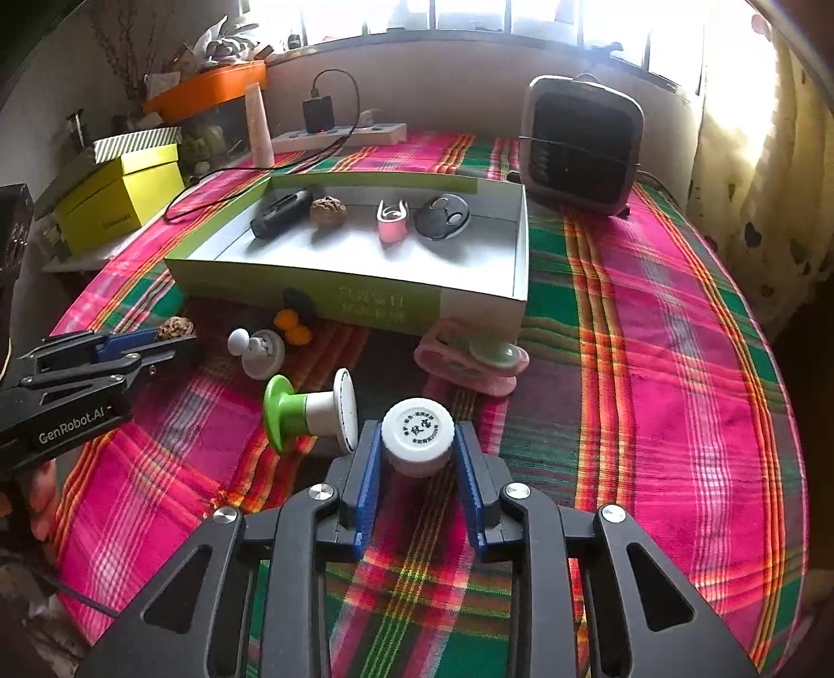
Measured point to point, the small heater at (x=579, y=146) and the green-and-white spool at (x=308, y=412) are 30.0 centimetres apart.
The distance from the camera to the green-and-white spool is 11.2 centimetres.
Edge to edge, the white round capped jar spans 2.6 centimetres.
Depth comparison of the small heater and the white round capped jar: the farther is the small heater.
